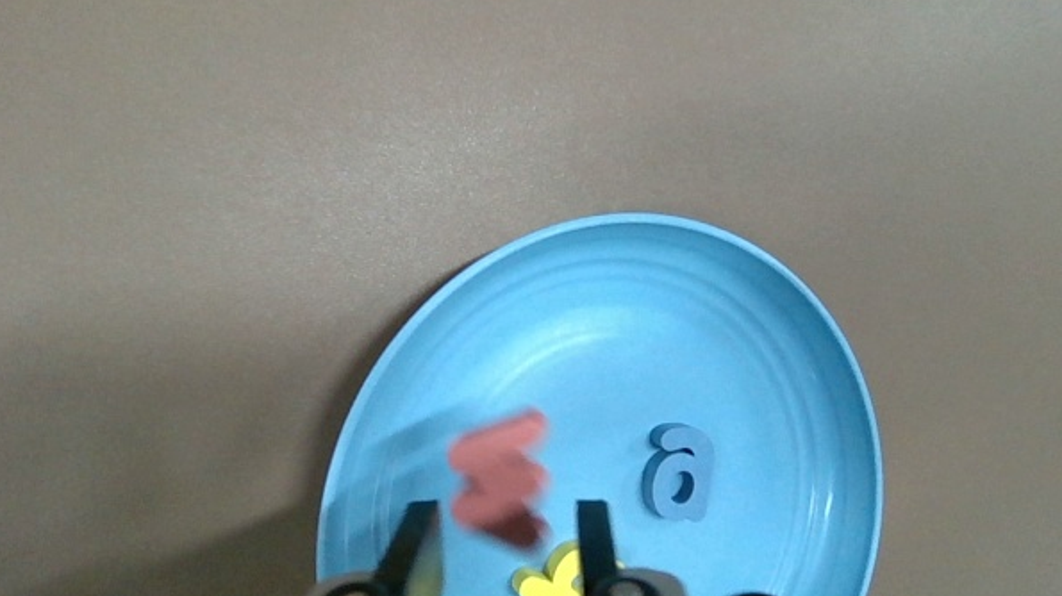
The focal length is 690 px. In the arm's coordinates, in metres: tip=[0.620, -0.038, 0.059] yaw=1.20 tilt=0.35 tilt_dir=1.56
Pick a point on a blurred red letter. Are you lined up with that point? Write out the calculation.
Blurred red letter: at (502, 477)
Where the gripper would land: (459, 475)
Error right in the image ≈ 0.014 m
Error up in the image ≈ -0.002 m
Image right, in the arm's axes = (cos(yaw), sin(yaw)) = (cos(1.20), sin(1.20)) = (0.362, 0.932)
Image up, in the arm's axes = (-sin(yaw), cos(yaw)) = (-0.932, 0.362)
Move = error right × image right + error up × image up = 0.014 × (0.362, 0.932) + (-0.002) × (-0.932, 0.362) = (0.007, 0.012) m
Target = tip + move = (0.620, -0.038) + (0.007, 0.012) = (0.627, -0.026) m
Length of the move = √(0.007² + 0.012²) = 0.014 m
Lined up (within 0.02 m)? 0.014 < 0.02, so yes
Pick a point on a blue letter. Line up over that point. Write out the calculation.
Blue letter: at (675, 473)
Where the gripper would land: (459, 475)
Error right in the image ≈ 0.076 m
Error up in the image ≈ -0.008 m
Image right, in the arm's axes = (cos(yaw), sin(yaw)) = (cos(1.20), sin(1.20)) = (0.362, 0.932)
Image up, in the arm's axes = (-sin(yaw), cos(yaw)) = (-0.932, 0.362)
Move = error right × image right + error up × image up = 0.076 × (0.362, 0.932) + (-0.008) × (-0.932, 0.362) = (0.035, 0.068) m
Target = tip + move = (0.620, -0.038) + (0.035, 0.068) = (0.655, 0.030) m
Length of the move = √(0.035² + 0.068²) = 0.076 m
Lined up to begin with (within 0.02 m)? 0.076 ≥ 0.02, so no
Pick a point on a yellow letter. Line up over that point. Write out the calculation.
Yellow letter: at (555, 586)
Where the gripper would land: (459, 475)
Error right in the image ≈ 0.030 m
Error up in the image ≈ -0.040 m
Image right, in the arm's axes = (cos(yaw), sin(yaw)) = (cos(1.20), sin(1.20)) = (0.362, 0.932)
Image up, in the arm's axes = (-sin(yaw), cos(yaw)) = (-0.932, 0.362)
Move = error right × image right + error up × image up = 0.030 × (0.362, 0.932) + (-0.040) × (-0.932, 0.362) = (0.048, 0.013) m
Target = tip + move = (0.620, -0.038) + (0.048, 0.013) = (0.668, -0.025) m
Length of the move = √(0.048² + 0.013²) = 0.050 m
Lined up to begin with (within 0.02 m)? 0.050 ≥ 0.02, so no
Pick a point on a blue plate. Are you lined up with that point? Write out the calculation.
Blue plate: at (695, 316)
Where the gripper would land: (459, 475)
Error right in the image ≈ 0.085 m
Error up in the image ≈ 0.047 m
Image right, in the arm's axes = (cos(yaw), sin(yaw)) = (cos(1.20), sin(1.20)) = (0.362, 0.932)
Image up, in the arm's axes = (-sin(yaw), cos(yaw)) = (-0.932, 0.362)
Move = error right × image right + error up × image up = 0.085 × (0.362, 0.932) + 0.047 × (-0.932, 0.362) = (-0.013, 0.096) m
Target = tip + move = (0.620, -0.038) + (-0.013, 0.096) = (0.607, 0.058) m
Length of the move = √((-0.013)² + 0.096²) = 0.097 m
Lined up (within 0.02 m)? 0.097 ≥ 0.02, so no
